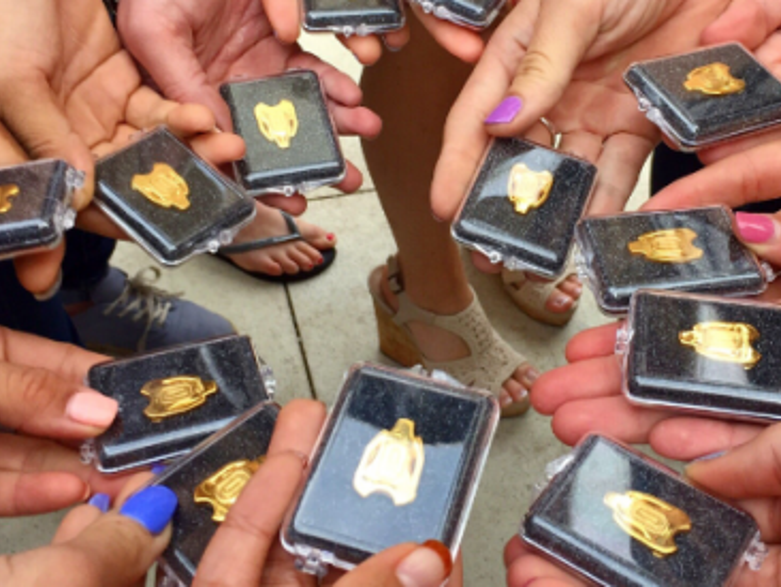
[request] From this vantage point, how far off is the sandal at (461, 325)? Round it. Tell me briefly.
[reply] I'd say 0.92 m.
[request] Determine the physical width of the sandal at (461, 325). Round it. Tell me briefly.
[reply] Just about 0.08 m.
